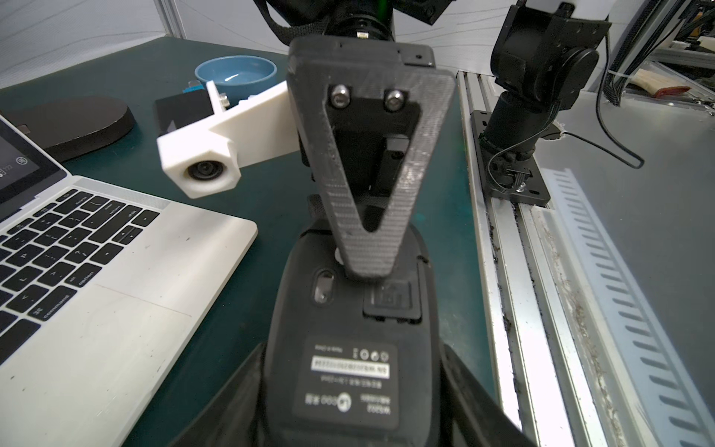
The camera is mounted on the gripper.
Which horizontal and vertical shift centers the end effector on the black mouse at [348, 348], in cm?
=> 0.2 cm to the left, 2.2 cm up
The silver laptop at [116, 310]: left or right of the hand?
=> Left
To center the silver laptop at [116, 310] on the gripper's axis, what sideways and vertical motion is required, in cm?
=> 16.1 cm to the left, 4.1 cm down
